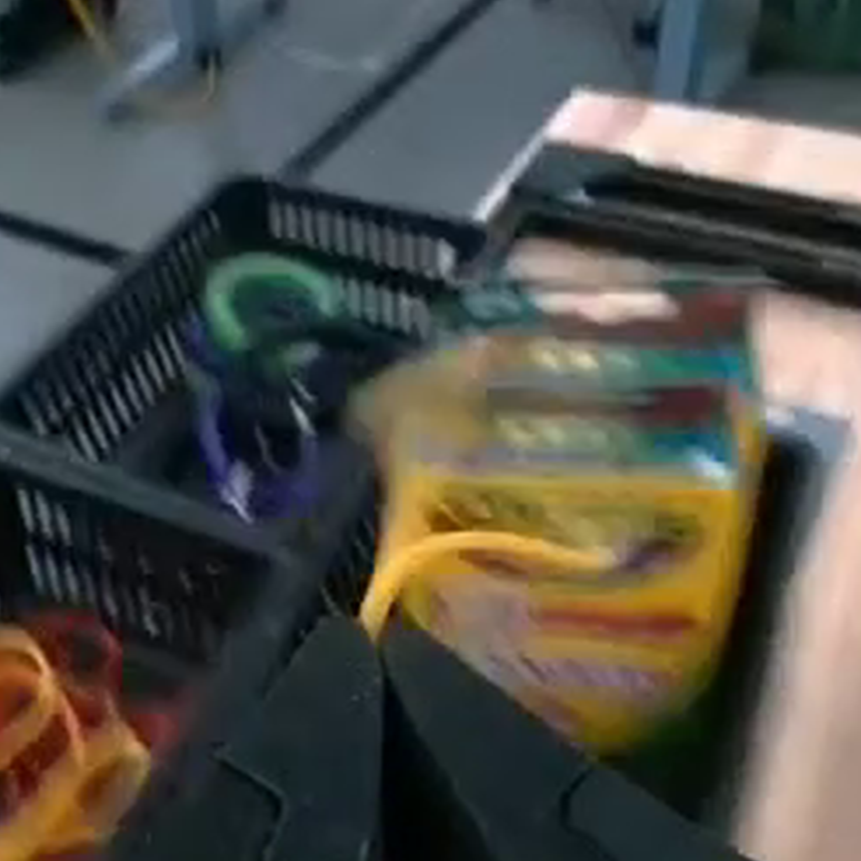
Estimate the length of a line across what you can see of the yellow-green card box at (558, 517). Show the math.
Actual span ≈ 8.0 cm
Edges: (379, 524), (754, 510)
Span in the image = √((754 - 379)² + (524 - 510)²) = 375 px
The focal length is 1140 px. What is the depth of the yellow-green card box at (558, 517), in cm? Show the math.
Depth = focal length × actual span / span in the image = 1140 × 8.0 / 375 = 24.3 cm
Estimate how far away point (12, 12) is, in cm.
277.7
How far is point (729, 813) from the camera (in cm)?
23.5
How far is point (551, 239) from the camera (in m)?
0.693
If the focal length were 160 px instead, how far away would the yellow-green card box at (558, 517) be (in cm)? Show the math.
Depth = focal length × actual span / span in the image = 160 × 8.0 / 375 = 3.4 cm
